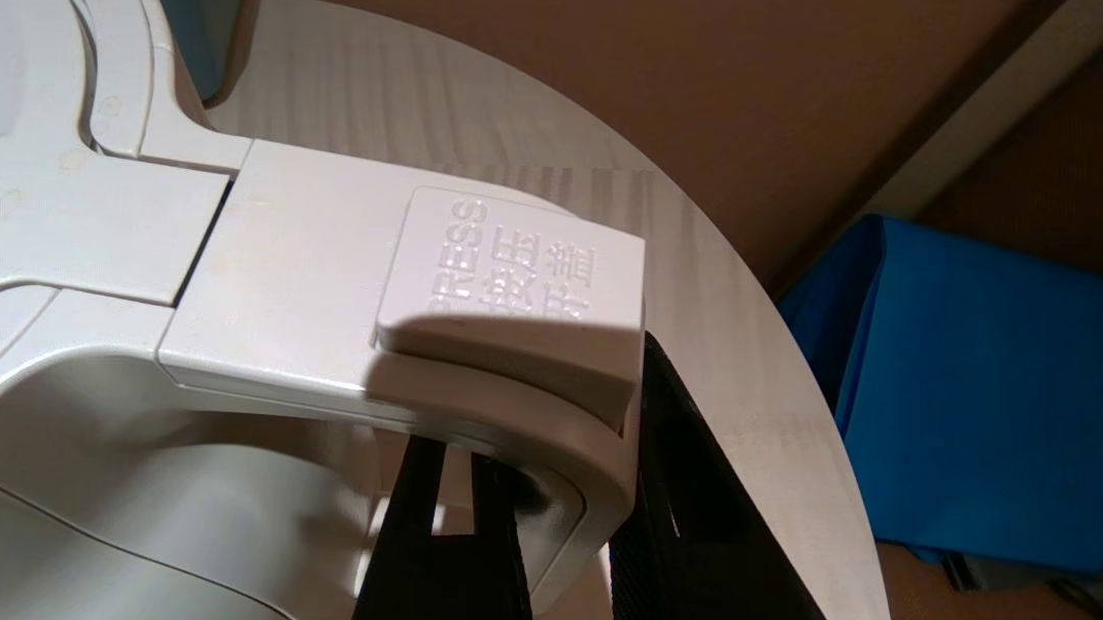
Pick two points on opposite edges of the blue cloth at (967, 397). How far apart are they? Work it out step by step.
Real size ≈ 22.1 cm
Opposite edges: (927, 547), (1007, 251)
Size in the image = sqrt((1007 - 927)^2 + (547 - 251)^2) = 307 px
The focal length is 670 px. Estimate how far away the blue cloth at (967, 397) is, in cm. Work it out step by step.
Depth = focal length * real size / size in the image = 670 * 22.1 / 307 = 48.2 cm
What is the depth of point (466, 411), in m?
0.073
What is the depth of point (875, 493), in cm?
46.5
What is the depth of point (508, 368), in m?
0.075
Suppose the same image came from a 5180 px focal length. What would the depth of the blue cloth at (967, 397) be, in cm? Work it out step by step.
Depth = focal length * real size / size in the image = 5180 * 22.1 / 307 = 372.9 cm
